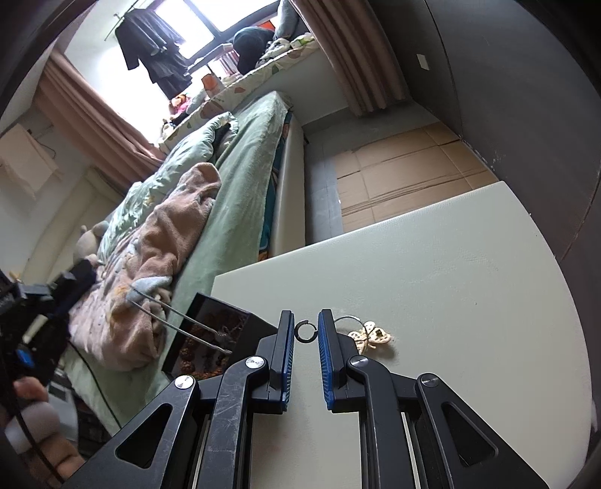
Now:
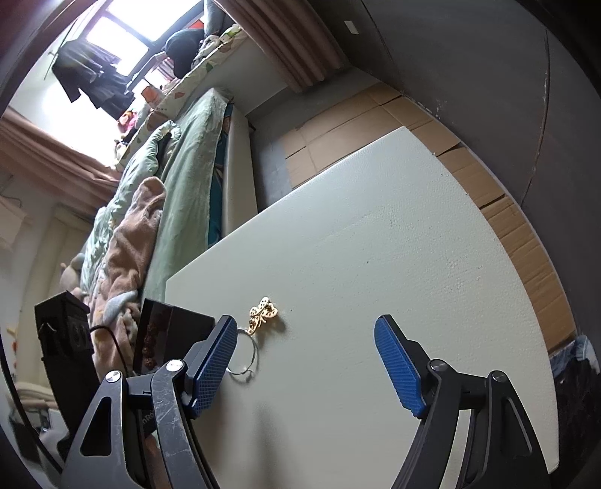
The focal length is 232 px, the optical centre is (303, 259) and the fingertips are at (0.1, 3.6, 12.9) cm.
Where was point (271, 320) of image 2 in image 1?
[379, 346]
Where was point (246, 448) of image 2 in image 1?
[302, 480]
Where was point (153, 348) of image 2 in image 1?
[194, 350]
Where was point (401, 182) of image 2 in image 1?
[500, 235]
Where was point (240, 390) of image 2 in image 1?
[309, 417]
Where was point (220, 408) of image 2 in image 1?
[277, 431]
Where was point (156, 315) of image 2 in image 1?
[206, 313]
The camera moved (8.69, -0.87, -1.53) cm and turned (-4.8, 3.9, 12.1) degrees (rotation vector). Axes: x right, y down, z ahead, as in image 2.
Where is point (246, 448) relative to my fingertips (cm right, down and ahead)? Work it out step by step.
Match in image 1: (302, 480)
Lens distortion: too large to triangulate
Depth by eye ~ 17.3 cm
Right of the camera ~ -5.8 cm
Down from the camera ~ 19.3 cm
From the fingertips = (right, down, depth) - fingertips = (-5.8, 19.3, 17.3) - (0.1, 3.6, 12.9) = (-5.9, 15.7, 4.4) cm
If I closed now, would that point be between the fingertips? no
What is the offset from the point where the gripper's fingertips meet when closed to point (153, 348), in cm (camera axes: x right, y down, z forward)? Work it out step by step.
Match in image 1: (194, 350)
Lens distortion: too large to triangulate
Depth by eye ~ 25.4 cm
Right of the camera ~ -20.8 cm
Down from the camera ~ 12.3 cm
From the fingertips = (right, down, depth) - fingertips = (-20.8, 12.3, 25.4) - (0.1, 3.6, 12.9) = (-20.9, 8.7, 12.5) cm
If I closed now, would that point be between the fingertips? no
